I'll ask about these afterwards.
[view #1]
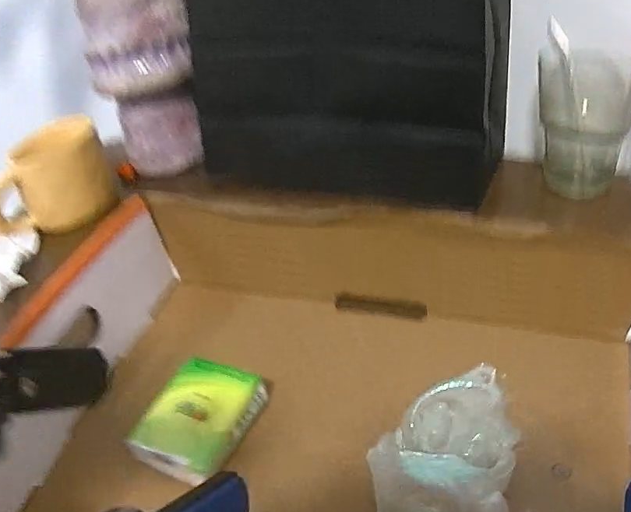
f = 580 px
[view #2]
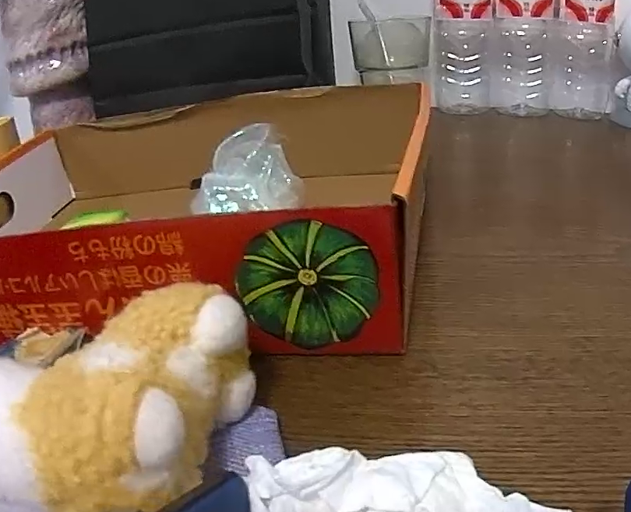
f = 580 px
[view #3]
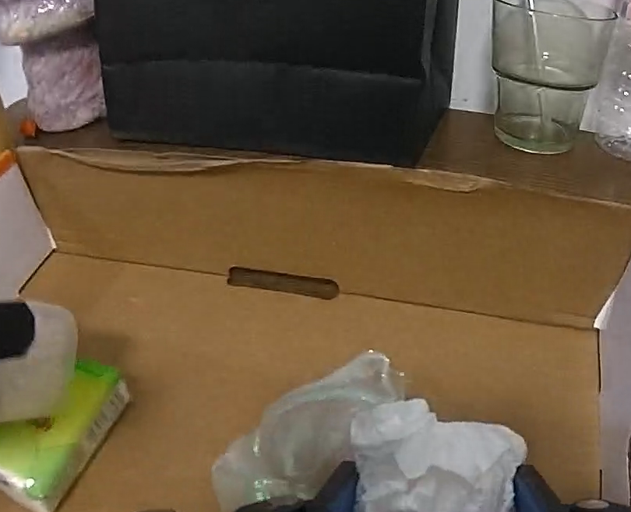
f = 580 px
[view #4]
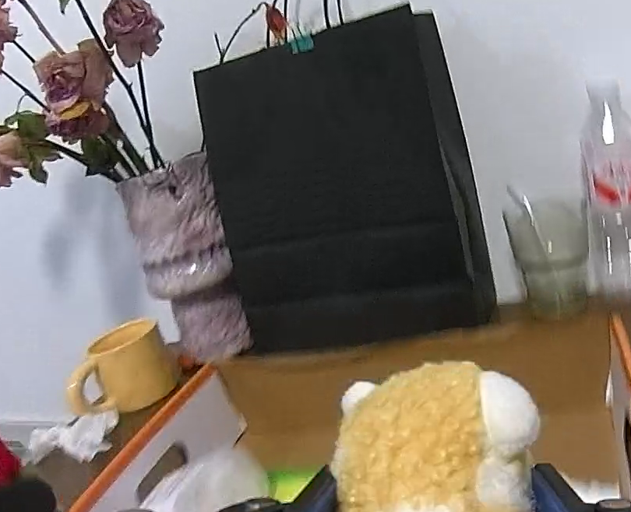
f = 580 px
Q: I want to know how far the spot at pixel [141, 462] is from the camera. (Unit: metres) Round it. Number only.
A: 0.38
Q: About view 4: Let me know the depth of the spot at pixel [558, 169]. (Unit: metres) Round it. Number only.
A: 0.57
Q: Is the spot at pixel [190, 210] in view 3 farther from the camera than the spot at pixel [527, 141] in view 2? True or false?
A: False.
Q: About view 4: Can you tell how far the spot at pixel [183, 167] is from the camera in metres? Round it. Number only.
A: 0.64
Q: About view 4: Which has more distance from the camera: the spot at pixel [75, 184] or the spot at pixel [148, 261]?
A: spot at pixel [75, 184]
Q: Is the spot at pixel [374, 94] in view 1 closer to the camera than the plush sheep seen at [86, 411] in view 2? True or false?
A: False.
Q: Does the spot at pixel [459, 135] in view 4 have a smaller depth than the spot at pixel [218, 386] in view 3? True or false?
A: False.
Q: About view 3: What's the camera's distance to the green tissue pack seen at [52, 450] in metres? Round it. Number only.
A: 0.20
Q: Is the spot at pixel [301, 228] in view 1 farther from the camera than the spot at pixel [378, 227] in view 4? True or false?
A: False.
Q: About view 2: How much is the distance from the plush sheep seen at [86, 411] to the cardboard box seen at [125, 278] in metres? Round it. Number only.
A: 0.11
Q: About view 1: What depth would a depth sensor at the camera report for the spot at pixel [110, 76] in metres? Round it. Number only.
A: 0.51
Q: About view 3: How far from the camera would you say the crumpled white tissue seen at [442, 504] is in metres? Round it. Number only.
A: 0.11
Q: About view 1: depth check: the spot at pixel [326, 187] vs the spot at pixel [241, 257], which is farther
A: spot at pixel [326, 187]
